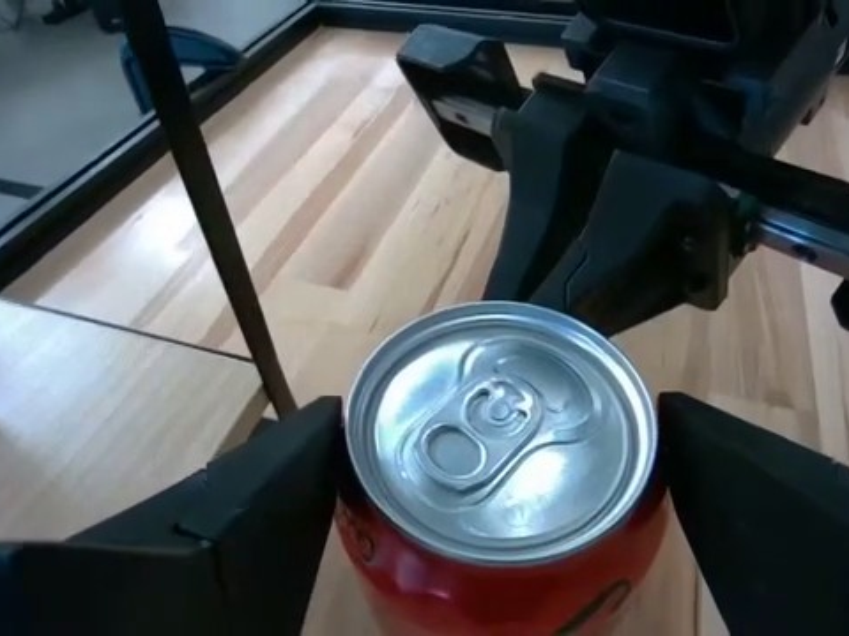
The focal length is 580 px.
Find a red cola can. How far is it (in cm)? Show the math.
Pixel: (504, 509)
Endpoints: (352, 469), (655, 469)
Span in pixels = 655 - 352 = 303 px
True span ≈ 4.9 cm
Distance = focal length * true span / span in pixels = 580 * 4.9 / 303 = 9.4 cm
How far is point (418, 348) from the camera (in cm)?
10.9
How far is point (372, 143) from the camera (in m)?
0.398
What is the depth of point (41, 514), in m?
0.173
